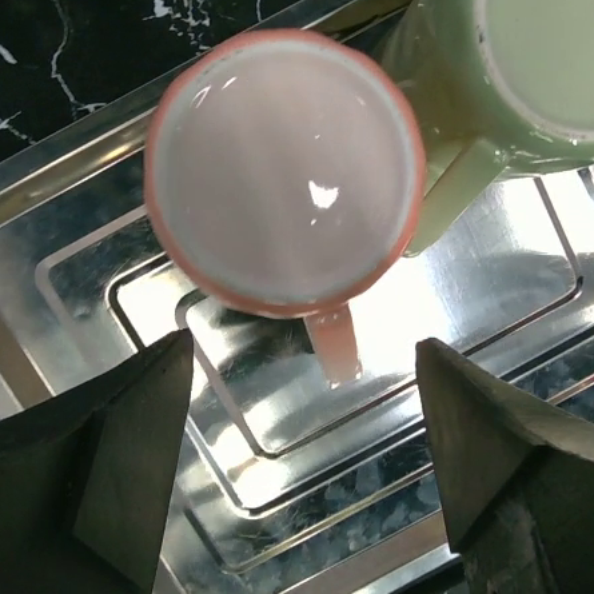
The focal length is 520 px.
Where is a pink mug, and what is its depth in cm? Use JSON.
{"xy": [283, 174], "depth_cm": 13.9}
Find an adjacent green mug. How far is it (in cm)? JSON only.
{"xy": [579, 34], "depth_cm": 14.1}
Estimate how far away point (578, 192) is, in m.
0.239
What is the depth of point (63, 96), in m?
0.217
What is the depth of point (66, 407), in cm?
8.8
